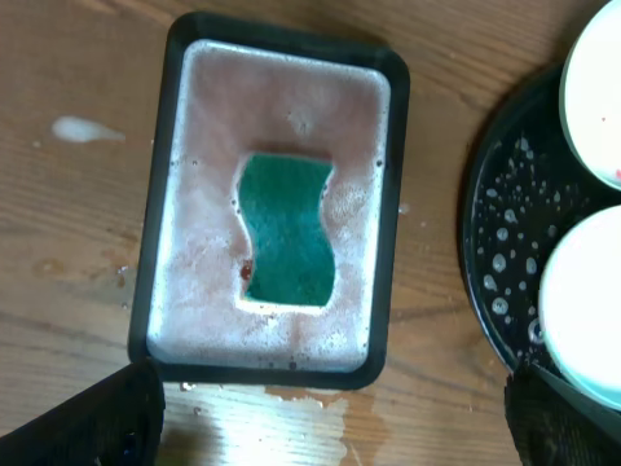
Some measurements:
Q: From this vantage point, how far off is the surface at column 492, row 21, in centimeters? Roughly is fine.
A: 39 centimeters.
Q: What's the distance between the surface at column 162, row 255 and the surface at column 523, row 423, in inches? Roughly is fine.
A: 11 inches.
